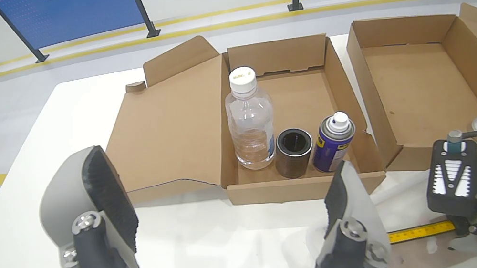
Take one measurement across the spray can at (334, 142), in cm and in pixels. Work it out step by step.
Real span ~ 4.2 cm
Edges: (317, 136), (348, 147)
Span in pixels = sqrt((348 - 317)**2 + (147 - 136)**2) = 33 px
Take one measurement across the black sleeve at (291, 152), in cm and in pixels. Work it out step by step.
Real span ~ 4.7 cm
Edges: (276, 152), (310, 154)
Span in pixels = sqrt((310 - 276)**2 + (154 - 152)**2) = 34 px
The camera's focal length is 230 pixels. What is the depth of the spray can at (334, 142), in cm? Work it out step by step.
Depth = focal length * real span / span in pixels = 230 * 4.2 / 33 = 29.3 cm
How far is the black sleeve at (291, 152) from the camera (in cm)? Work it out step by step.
Depth = focal length * real span / span in pixels = 230 * 4.7 / 34 = 31.8 cm
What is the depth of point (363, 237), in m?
0.079
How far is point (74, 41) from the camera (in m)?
2.563
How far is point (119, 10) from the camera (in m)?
2.269
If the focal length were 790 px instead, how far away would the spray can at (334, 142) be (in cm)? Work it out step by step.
Depth = focal length * real span / span in pixels = 790 * 4.2 / 33 = 100.5 cm
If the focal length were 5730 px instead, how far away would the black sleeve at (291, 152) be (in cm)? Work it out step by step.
Depth = focal length * real span / span in pixels = 5730 * 4.7 / 34 = 792.1 cm
